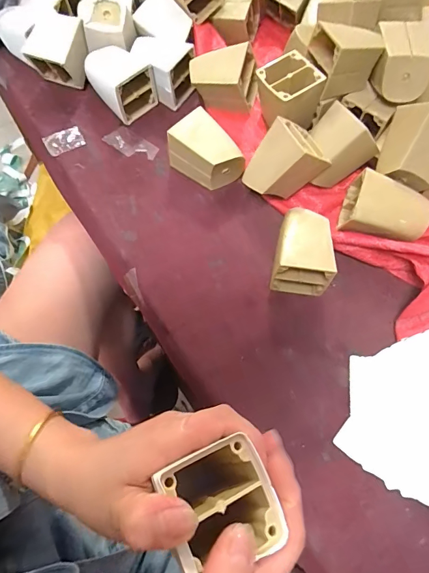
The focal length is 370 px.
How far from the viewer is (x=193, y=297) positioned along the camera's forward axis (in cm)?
39.0

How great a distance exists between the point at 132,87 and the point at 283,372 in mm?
375

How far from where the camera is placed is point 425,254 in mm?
359

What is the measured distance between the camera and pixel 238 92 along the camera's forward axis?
42.4 cm

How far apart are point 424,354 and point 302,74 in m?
0.32

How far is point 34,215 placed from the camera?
1.11 meters

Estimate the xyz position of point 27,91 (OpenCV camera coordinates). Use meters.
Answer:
(-0.251, -0.262, 0.495)

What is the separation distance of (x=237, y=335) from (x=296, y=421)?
9.8 cm

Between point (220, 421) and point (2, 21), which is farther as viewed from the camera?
point (2, 21)

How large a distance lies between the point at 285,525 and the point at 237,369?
176 millimetres

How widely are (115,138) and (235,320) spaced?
0.28 meters

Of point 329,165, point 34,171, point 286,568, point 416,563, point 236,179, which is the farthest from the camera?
point 34,171

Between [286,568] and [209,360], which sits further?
[209,360]

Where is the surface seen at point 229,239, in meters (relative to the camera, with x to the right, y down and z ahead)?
(0.017, -0.053, 0.418)

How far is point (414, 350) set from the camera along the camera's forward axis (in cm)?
36.5

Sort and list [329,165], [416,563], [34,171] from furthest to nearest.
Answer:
[34,171], [329,165], [416,563]

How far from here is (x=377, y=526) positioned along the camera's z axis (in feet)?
1.04

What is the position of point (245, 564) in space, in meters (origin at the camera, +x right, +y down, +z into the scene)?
(0.015, 0.133, 0.176)

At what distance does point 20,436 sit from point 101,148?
347 mm

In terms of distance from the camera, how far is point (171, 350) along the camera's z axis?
0.38 metres

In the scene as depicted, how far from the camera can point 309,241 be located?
1.157 ft

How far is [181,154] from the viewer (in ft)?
1.35

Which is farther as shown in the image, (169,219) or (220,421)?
(169,219)
